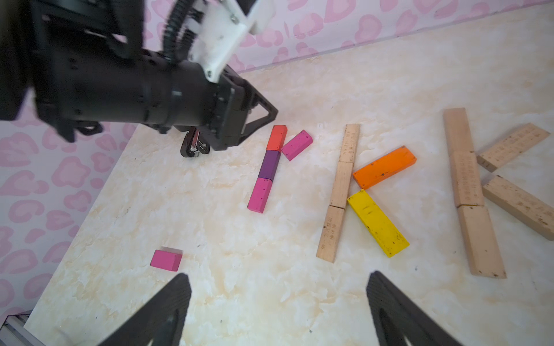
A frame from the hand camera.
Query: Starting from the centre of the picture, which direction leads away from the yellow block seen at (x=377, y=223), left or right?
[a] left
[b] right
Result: [a] left
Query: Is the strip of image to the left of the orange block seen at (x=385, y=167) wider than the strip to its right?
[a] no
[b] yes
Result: [b] yes
